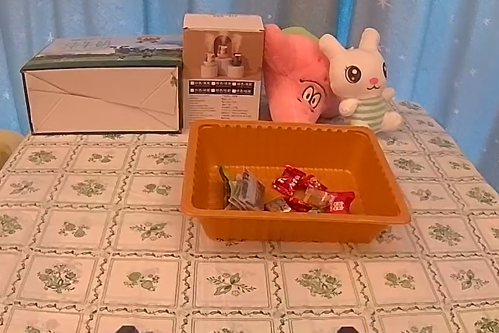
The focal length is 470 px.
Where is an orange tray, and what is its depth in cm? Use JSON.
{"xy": [344, 159], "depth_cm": 69.7}
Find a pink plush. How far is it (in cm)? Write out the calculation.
Pixel: (296, 69)
Edge pixels: (263, 79), (329, 65)
Size in pixels = √((329 − 263)² + (79 − 65)²) = 67 px
True size ≈ 11.8 cm
Depth = focal length × true size ÷ size in pixels = 470 × 11.8 ÷ 67 = 82.8 cm
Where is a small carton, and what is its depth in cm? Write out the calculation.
Pixel: (224, 46)
Edge pixels: (182, 70), (261, 70)
Size in pixels = 261 − 182 = 79 px
True size ≈ 13.1 cm
Depth = focal length × true size ÷ size in pixels = 470 × 13.1 ÷ 79 = 77.9 cm
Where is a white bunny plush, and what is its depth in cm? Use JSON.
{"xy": [359, 72], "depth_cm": 73.7}
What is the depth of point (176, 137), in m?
0.77
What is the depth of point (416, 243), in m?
0.59
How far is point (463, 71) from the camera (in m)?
0.95
